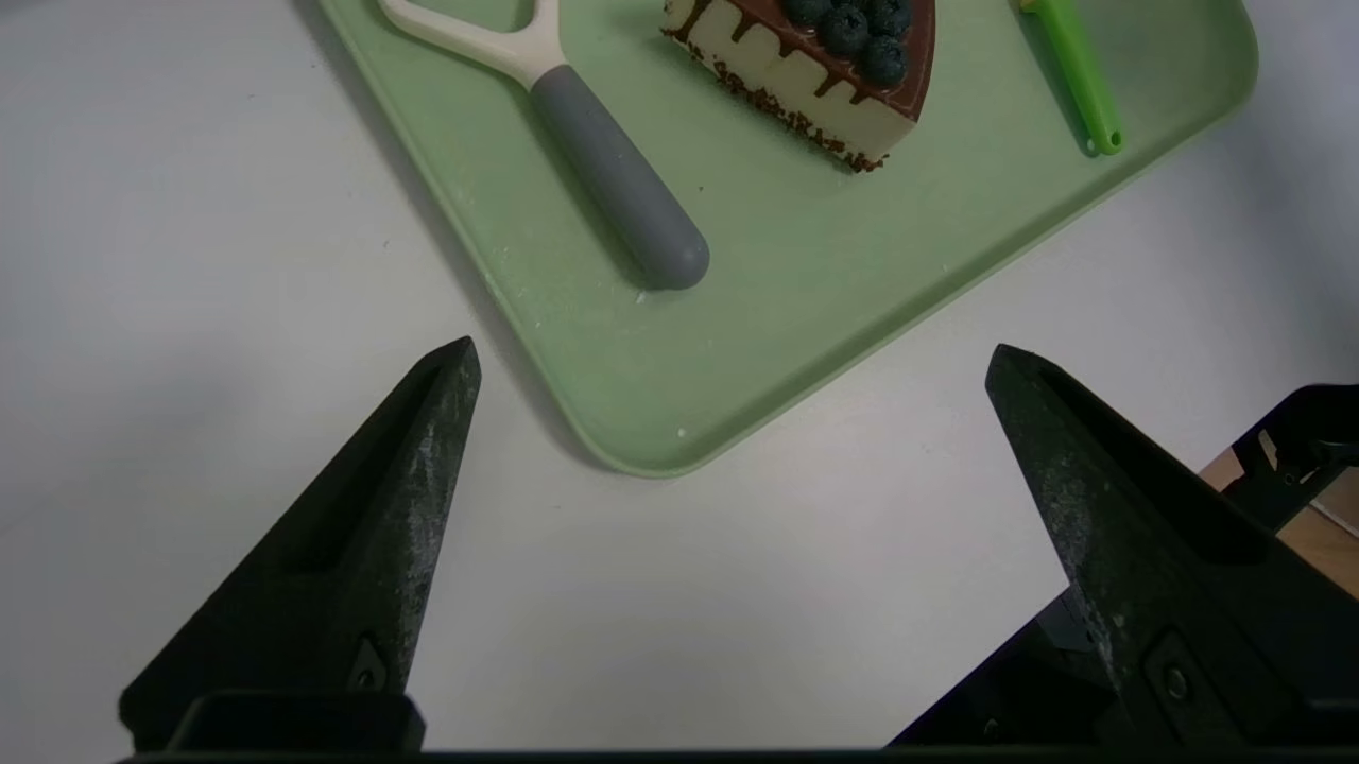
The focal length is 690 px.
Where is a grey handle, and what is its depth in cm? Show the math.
Pixel: (663, 237)
Edges: (542, 75), (696, 284)
Size in the image = √((696 − 542)² + (284 − 75)²) = 260 px
Physical size ≈ 8.7 cm
Depth = focal length × physical size ÷ size in the image = 690 × 8.7 ÷ 260 = 23.1 cm
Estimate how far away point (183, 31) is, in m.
0.212
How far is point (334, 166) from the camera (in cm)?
22.3
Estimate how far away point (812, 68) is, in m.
0.231
